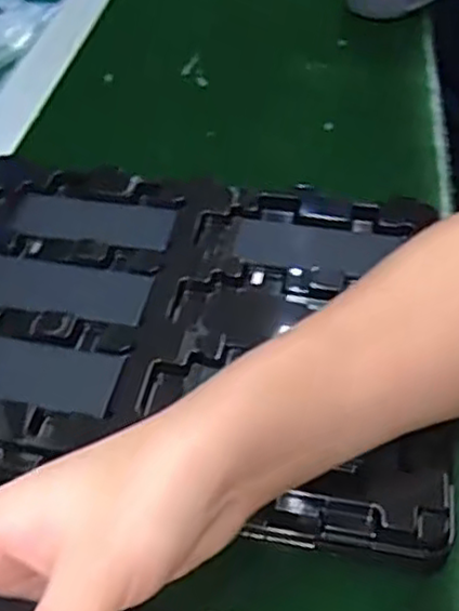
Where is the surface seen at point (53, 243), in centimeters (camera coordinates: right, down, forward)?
(-10.1, -3.5, 41.7)

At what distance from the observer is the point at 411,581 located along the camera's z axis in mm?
305

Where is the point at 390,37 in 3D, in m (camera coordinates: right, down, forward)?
(0.139, -0.233, 0.656)

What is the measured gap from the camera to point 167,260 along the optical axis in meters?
0.401

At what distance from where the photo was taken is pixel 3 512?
8.82 inches

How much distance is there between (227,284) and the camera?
39.4cm

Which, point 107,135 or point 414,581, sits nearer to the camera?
point 414,581

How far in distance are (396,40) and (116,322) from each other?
0.415 meters

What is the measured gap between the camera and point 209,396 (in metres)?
0.256

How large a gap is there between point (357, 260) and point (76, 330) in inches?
6.12

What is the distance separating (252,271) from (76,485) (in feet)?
0.658

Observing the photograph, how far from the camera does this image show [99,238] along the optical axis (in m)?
0.416

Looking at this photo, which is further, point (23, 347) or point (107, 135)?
point (107, 135)

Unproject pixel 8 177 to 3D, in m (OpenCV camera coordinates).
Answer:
(-0.137, -0.079, 0.448)

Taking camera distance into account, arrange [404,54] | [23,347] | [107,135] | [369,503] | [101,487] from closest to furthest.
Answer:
[101,487] < [369,503] < [23,347] < [404,54] < [107,135]

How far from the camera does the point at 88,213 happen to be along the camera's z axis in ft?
1.414

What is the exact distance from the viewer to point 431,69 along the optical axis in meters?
0.613

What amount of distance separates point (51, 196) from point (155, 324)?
0.128 m

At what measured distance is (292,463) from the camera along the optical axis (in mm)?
263

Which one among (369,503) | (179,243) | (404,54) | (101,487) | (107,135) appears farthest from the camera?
(107,135)

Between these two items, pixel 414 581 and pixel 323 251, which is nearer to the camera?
pixel 414 581
